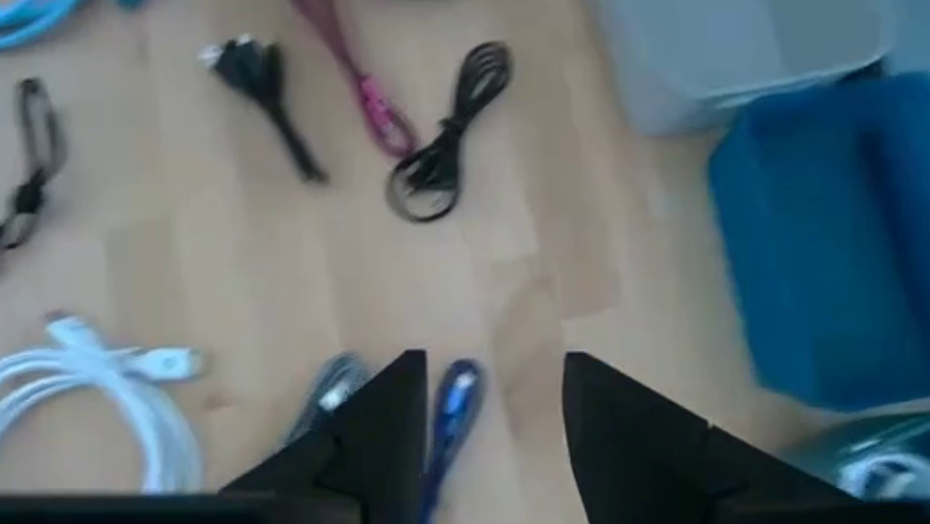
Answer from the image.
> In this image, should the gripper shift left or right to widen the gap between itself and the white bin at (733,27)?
left
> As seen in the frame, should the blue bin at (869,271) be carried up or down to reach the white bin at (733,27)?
up
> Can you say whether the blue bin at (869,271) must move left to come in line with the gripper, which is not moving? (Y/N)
Y
